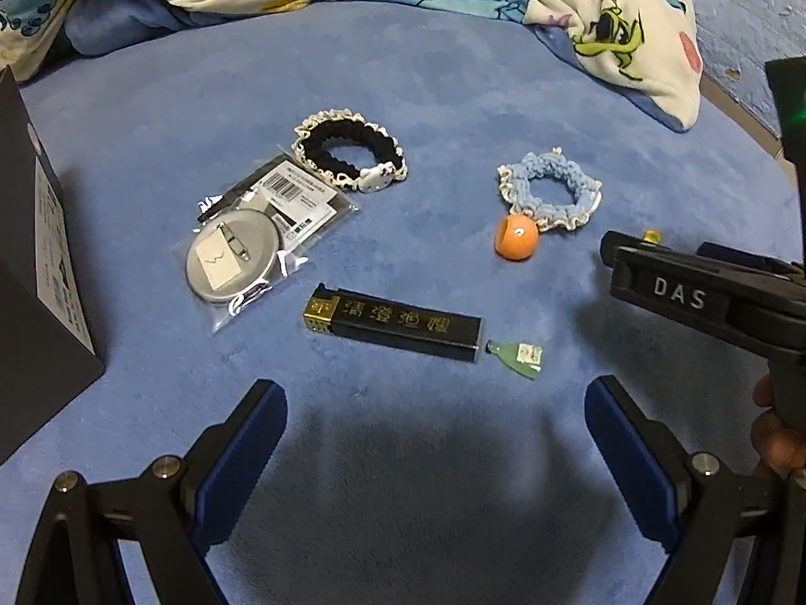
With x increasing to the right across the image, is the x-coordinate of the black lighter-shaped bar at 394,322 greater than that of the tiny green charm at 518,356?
No.
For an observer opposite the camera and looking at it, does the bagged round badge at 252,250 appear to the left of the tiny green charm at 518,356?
No.
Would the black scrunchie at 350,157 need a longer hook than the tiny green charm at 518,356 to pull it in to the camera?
Yes.
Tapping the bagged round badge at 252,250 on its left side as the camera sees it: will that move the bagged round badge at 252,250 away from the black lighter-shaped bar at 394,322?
No.
